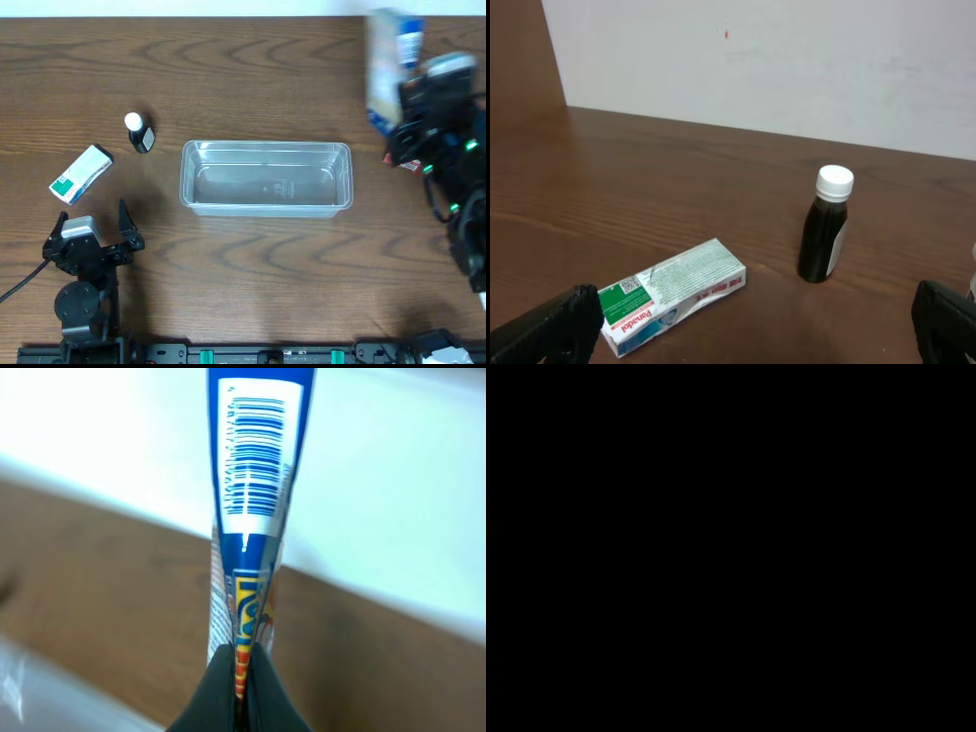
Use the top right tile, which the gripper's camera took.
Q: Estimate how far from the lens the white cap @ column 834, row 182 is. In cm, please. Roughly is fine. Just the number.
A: 26
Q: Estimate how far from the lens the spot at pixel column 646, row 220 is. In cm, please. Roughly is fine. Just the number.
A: 39
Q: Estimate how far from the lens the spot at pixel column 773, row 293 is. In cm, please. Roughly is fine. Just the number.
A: 30
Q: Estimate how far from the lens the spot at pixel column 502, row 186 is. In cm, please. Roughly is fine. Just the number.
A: 45
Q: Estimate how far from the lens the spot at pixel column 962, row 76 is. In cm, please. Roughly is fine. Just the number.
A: 49
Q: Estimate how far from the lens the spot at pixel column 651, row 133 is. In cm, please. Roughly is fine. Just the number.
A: 61
